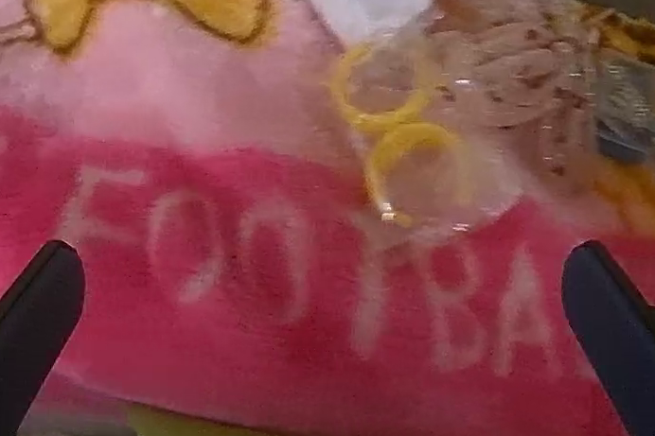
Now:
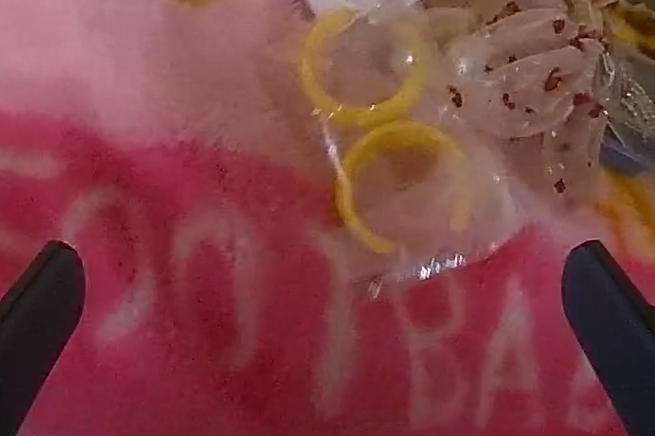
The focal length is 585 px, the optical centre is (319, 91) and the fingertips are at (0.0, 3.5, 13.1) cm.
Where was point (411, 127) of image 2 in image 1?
[421, 126]
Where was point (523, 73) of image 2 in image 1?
[502, 72]
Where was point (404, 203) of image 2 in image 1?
[420, 187]
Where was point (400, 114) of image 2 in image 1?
[412, 117]
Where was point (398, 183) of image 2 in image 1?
[414, 171]
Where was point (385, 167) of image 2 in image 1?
[402, 159]
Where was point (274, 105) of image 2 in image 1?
[315, 120]
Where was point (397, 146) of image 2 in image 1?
[410, 142]
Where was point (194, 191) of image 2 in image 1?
[253, 187]
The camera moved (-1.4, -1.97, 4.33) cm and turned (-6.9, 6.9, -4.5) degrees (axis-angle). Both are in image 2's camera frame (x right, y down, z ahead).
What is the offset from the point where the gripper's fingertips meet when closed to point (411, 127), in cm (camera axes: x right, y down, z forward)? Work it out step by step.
In image 1: (421, 126)
Lens distortion: small
Corrected for the turn = (421, 126) rotated by (6.9, -6.9, 4.5) degrees = (349, 61)
Shift in y = 61 - 127 = -66 px
Pixels from centre = 61 - 91 = -30 px
Depth = (focal length * move down - pixels from centre * move ahead) / shift = (585 * (-1.97) - (-30) * 4.33) / (-66) = (-1152.45 - (-129.9)) / (-66) = -1022.55 / (-66) = 15.5 cm
Right of the camera = (x - centre x) * depth / focal length = (411 - 319) * 15.5 / 585 = 2.4 cm
Down from the camera = (y - centre y) * depth / focal length = (127 - 91) * 15.5 / 585 = 1.0 cm
Offset = (right, down, depth) - fingertips = (2.4, 1.0, 15.5) - (0.0, 3.5, 13.1) = (2.4, -2.5, 2.4) cm
Between the fingers? no
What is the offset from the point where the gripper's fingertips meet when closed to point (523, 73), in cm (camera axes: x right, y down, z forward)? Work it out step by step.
In image 1: (502, 72)
Lens distortion: small
Corrected for the turn = (502, 72) rotated by (6.9, -6.9, 4.5) degrees = (432, 14)
Shift in x = 432 - 523 = -91 px
Pixels from centre = 432 - 319 = 113 px
Depth = (focal length * move right - pixels from centre * move ahead) / shift = (585 * (-1.4) - 113 * 4.33) / (-91) = (-819 - 489.29) / (-91) = -1308.29 / (-91) = 14.4 cm
Right of the camera: about 5.3 cm
Down from the camera: about -0.5 cm
Offset = (right, down, depth) - fingertips = (5.3, -0.5, 14.4) - (0.0, 3.5, 13.1) = (5.3, -4.0, 1.3) cm
Between the fingers? no
